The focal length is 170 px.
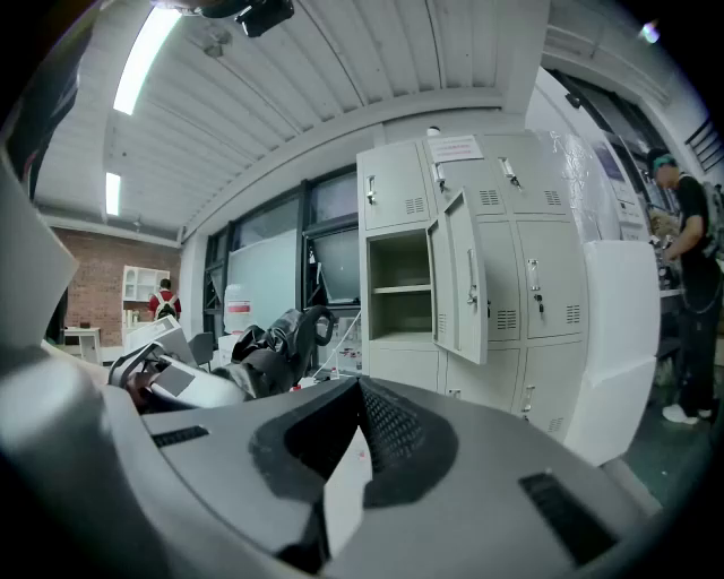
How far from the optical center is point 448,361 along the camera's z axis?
525mm

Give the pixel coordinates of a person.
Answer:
(691,283)

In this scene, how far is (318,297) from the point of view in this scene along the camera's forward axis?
1702 mm

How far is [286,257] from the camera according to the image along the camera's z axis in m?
1.814

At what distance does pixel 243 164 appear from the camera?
66.06 inches

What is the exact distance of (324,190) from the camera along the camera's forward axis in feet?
5.839

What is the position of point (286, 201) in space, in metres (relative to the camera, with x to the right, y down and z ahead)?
(-0.996, -1.138, 1.981)

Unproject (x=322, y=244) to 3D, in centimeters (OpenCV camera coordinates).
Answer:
(-41.2, -45.3, 169.6)

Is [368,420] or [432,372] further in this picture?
[432,372]

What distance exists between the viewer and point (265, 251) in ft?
6.521

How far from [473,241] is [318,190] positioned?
6.448ft

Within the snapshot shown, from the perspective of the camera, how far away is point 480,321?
12.83 inches

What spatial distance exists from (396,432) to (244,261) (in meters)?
2.755

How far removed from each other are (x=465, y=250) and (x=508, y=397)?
0.537 meters

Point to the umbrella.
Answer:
[278, 346]

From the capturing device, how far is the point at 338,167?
1.704 meters

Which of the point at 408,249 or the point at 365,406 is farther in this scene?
the point at 408,249

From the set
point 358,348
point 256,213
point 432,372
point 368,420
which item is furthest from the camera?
point 256,213

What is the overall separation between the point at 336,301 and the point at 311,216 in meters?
1.011
